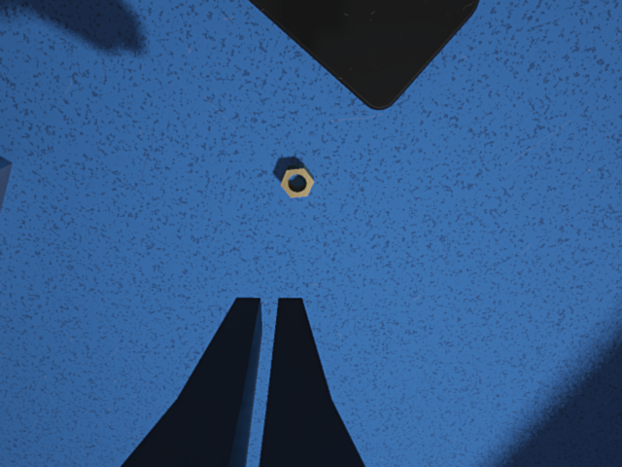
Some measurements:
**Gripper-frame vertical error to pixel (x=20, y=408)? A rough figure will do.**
Target offset 0.19 m down.

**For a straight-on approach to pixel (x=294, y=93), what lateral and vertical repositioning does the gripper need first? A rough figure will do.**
The offset is 0.00 m to the right and 0.04 m up.

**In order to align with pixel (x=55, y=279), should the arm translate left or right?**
Going by the photo, left.

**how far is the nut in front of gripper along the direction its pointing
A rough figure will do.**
The nut is 0.12 m ahead.

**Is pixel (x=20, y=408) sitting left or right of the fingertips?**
left

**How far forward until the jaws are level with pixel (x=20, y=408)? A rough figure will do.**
Approx. 0.12 m.

